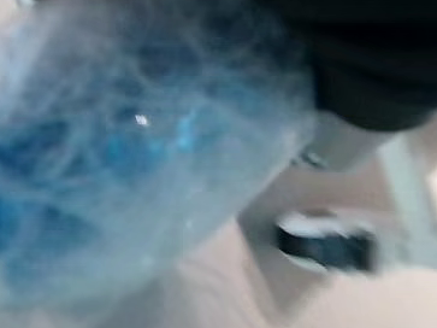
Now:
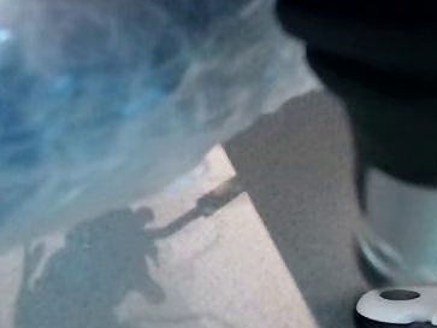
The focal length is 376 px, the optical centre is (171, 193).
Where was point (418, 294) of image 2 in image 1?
[331, 213]
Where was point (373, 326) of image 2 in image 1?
[293, 240]
